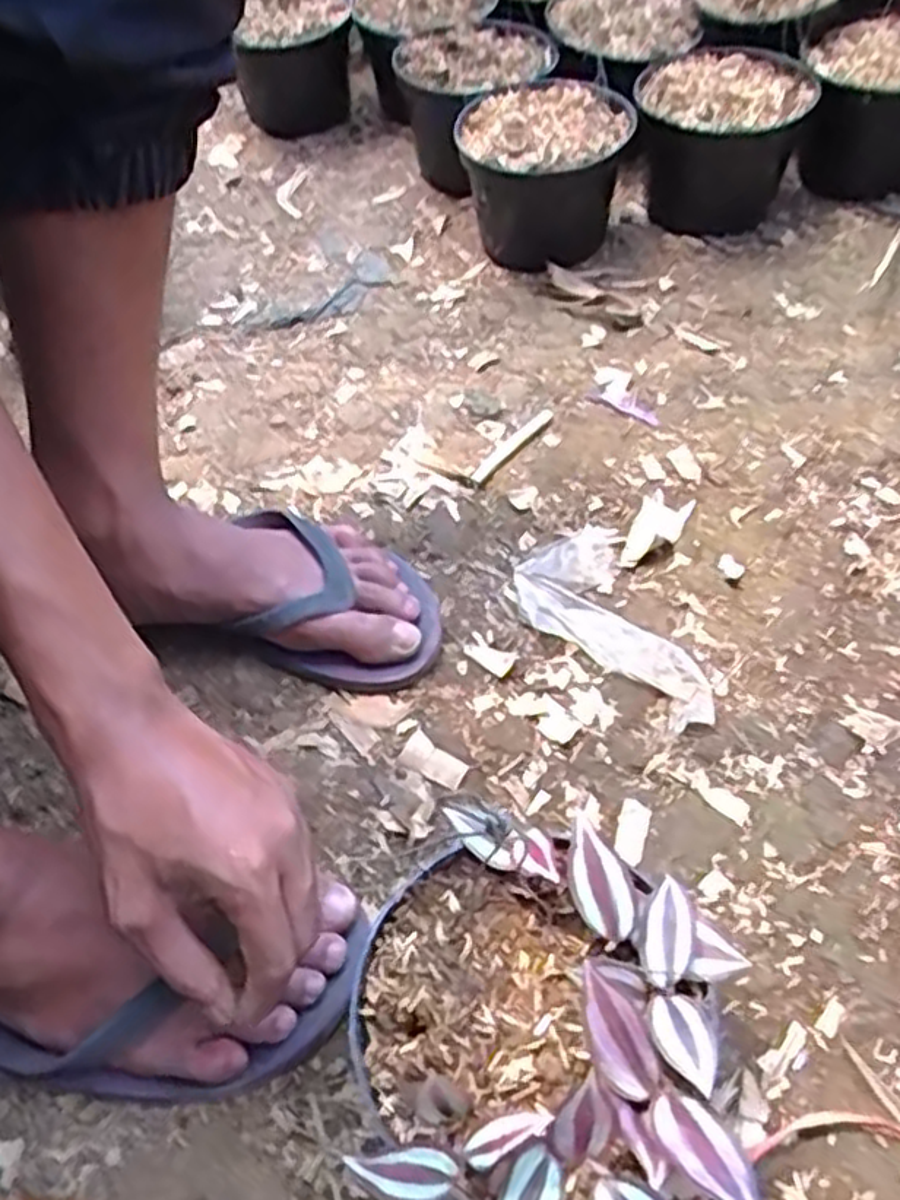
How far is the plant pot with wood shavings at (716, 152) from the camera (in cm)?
80.5
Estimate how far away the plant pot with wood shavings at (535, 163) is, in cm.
80.8
